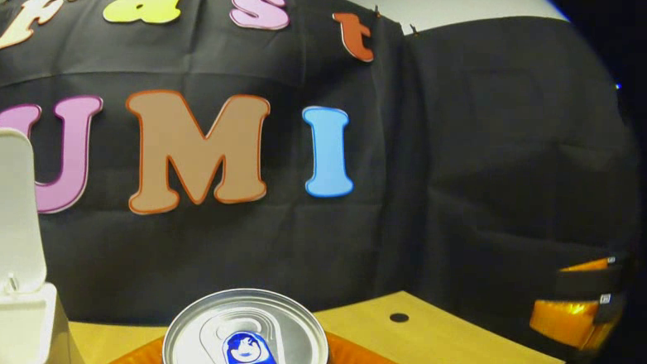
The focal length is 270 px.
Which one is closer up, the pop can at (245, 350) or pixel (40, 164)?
pop can at (245, 350)
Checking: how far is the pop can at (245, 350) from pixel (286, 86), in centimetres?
66.2
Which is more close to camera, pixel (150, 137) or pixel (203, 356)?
pixel (203, 356)
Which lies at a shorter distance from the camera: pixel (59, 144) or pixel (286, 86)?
pixel (59, 144)
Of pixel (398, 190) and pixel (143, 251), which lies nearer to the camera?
pixel (143, 251)
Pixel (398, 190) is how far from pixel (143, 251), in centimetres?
74.6
